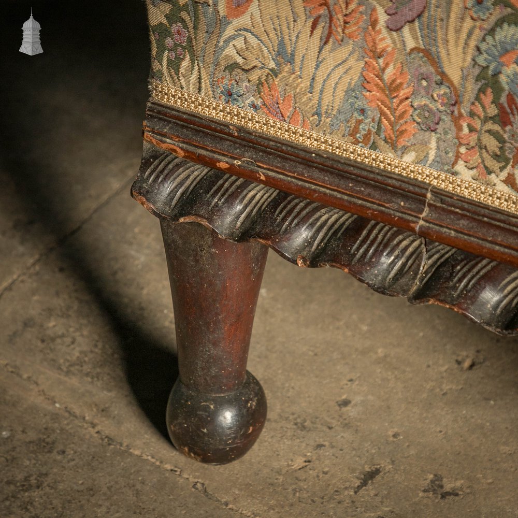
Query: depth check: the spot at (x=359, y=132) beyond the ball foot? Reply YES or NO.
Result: NO.
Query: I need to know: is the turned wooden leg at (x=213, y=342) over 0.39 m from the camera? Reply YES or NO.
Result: YES.
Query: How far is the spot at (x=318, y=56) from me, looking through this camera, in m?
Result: Approximately 0.620 m.
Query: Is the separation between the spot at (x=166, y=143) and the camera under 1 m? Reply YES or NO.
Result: YES.
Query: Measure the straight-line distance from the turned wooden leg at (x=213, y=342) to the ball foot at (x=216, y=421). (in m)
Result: Approximately 0.068 m.
